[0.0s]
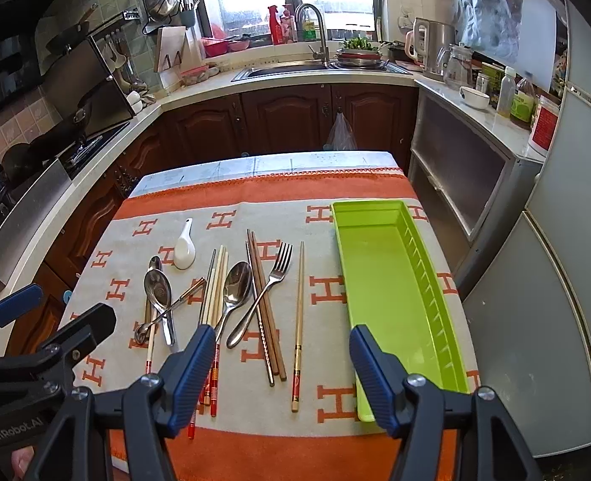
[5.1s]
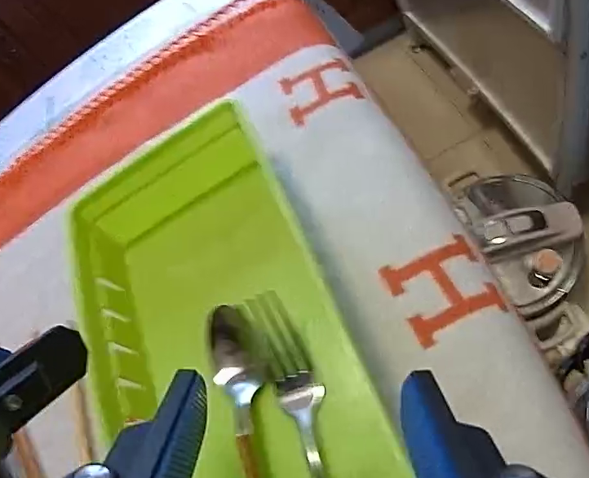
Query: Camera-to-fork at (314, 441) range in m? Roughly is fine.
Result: 0.20
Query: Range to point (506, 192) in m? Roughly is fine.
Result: 0.80
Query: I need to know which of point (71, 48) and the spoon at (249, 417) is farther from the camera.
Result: point (71, 48)
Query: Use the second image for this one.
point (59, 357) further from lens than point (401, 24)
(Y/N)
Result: N
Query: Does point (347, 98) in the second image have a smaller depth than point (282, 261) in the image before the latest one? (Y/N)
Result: Y
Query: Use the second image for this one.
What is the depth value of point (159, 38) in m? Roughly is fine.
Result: 0.41
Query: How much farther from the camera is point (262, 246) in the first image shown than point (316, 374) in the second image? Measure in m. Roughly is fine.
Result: 0.18
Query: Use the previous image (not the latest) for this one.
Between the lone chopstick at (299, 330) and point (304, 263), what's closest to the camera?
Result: lone chopstick at (299, 330)
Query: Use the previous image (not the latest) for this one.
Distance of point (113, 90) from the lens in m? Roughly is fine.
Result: 0.71
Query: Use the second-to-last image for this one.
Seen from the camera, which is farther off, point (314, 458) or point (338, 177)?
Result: point (338, 177)
